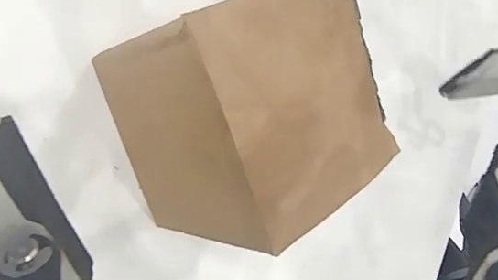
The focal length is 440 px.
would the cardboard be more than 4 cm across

yes

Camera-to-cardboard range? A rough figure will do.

about 13 cm

